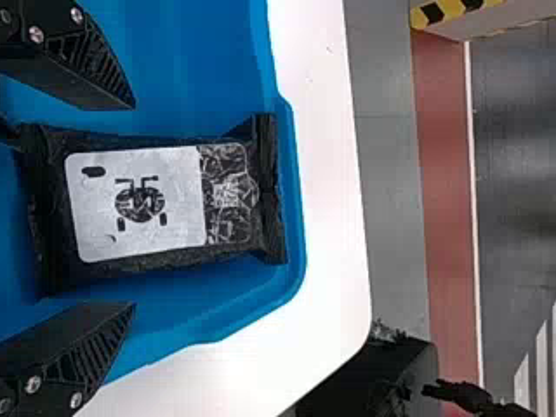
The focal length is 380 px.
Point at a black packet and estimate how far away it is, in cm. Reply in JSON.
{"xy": [148, 204], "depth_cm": 18.4}
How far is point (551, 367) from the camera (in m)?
4.74
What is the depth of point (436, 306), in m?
2.33
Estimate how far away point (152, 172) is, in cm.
18.2
